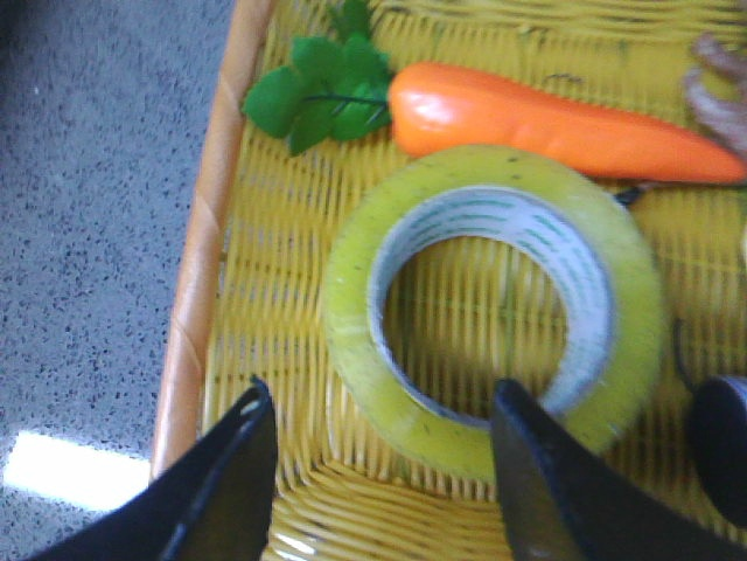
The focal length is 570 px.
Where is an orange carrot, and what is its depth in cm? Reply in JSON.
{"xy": [560, 124], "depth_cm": 23.1}
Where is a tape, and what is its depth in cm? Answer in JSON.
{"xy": [490, 309], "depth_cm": 24.2}
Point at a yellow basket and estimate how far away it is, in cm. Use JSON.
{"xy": [222, 234], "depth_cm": 20.1}
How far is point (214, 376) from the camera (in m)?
0.19
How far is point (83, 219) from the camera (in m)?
0.27
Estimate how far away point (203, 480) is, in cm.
8.0
